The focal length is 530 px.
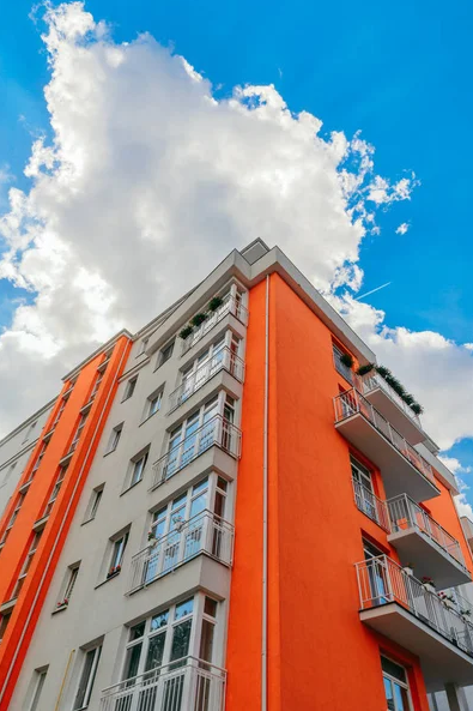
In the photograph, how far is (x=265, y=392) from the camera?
14318 mm

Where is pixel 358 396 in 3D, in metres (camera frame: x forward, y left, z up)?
(17.81, -4.09, -1.36)

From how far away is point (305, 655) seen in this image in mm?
9789

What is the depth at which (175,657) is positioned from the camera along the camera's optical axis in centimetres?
1017

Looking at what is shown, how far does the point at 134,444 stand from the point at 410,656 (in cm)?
1030

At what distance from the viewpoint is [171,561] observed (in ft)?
39.6

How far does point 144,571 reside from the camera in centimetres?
1269

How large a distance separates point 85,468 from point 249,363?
864cm

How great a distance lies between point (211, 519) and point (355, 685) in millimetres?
4284

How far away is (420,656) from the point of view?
13049mm

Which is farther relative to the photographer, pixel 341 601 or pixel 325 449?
pixel 325 449

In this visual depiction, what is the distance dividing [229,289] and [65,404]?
13414 mm

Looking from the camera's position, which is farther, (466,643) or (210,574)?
(466,643)

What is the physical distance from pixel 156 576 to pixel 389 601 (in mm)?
5175

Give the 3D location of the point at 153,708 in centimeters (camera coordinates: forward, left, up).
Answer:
(956, 149, -633)

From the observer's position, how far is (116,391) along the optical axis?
24161 mm

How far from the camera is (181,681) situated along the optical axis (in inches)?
371

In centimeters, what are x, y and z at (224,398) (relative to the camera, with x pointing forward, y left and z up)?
(1474, 33, -119)

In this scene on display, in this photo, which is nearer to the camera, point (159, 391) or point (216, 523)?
point (216, 523)

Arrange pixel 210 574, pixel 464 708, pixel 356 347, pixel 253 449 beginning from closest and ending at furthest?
pixel 210 574
pixel 253 449
pixel 464 708
pixel 356 347

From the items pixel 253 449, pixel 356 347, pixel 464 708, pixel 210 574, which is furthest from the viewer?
pixel 356 347

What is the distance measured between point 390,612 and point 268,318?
8940 mm

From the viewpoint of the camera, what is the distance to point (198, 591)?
1075cm
